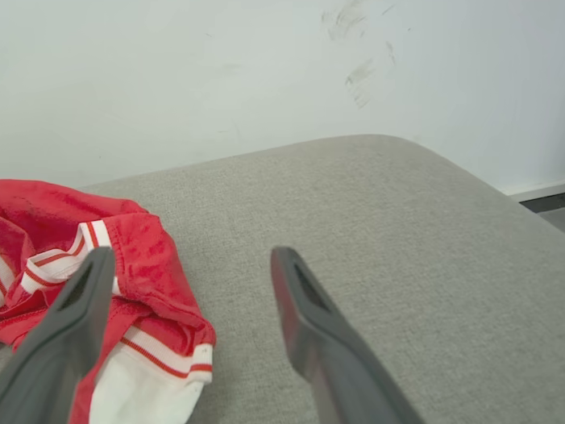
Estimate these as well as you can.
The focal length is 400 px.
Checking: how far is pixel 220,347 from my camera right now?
Its depth is about 240 mm.
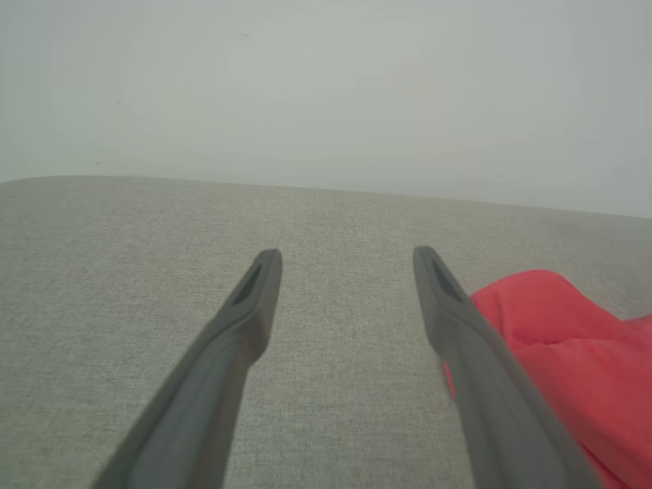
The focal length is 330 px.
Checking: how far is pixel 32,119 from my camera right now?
Its depth is about 578 mm.
